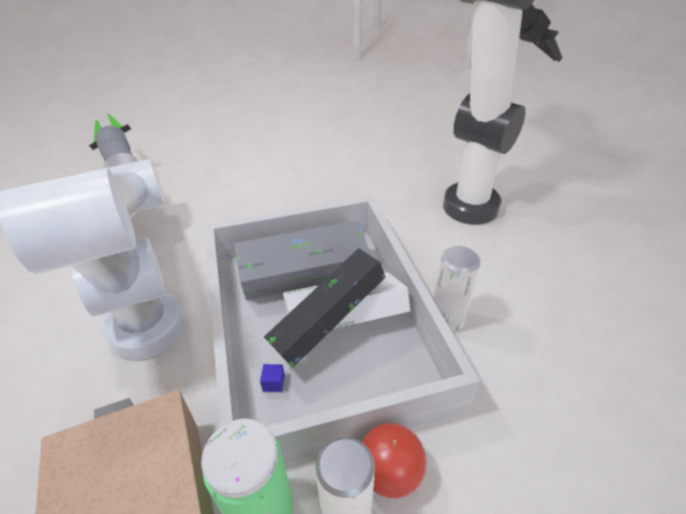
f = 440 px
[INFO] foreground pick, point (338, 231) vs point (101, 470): point (101, 470)
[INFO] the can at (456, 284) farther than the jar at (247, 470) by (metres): 0.21
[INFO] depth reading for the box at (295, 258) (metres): 0.69
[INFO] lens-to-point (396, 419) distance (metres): 0.53
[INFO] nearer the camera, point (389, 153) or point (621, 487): point (621, 487)
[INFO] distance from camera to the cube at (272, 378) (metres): 0.58
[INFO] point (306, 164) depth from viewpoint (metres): 1.04
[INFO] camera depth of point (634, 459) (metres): 0.53
